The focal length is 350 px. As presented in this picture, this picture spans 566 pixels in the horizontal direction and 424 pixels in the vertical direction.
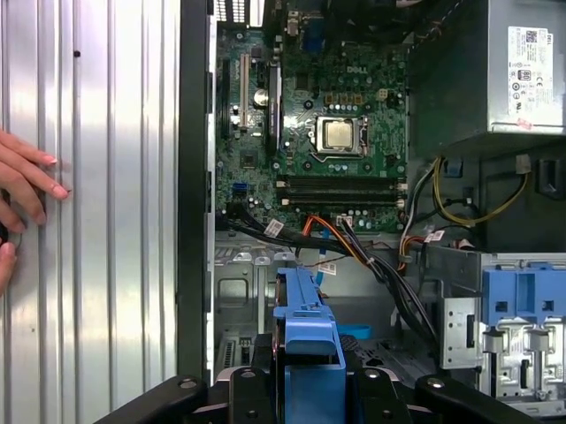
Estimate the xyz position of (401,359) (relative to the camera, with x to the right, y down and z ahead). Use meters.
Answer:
(0.145, 0.171, 0.419)

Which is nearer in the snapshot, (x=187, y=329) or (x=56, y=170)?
(x=187, y=329)

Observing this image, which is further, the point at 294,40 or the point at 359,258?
the point at 294,40

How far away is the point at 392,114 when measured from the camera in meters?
0.441

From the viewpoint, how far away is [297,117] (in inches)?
16.87

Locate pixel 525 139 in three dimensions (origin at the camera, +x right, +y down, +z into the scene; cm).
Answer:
(22.7, -7.3, 32.2)

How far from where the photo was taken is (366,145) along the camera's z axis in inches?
17.09

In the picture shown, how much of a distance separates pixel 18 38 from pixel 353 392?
529mm

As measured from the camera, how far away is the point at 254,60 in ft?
1.378

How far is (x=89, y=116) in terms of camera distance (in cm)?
42.3

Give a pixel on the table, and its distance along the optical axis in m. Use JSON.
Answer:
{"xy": [116, 266], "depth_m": 0.424}

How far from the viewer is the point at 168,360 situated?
0.428 m

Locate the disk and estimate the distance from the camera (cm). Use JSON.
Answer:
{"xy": [309, 322], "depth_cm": 12.6}

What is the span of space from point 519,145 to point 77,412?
585mm

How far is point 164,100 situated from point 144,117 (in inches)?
1.28

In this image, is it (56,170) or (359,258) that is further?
(56,170)

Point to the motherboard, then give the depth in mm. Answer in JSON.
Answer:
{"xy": [309, 132], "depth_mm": 429}

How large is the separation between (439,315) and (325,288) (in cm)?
16.7

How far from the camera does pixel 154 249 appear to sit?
1.400 feet

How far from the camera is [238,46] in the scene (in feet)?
1.382
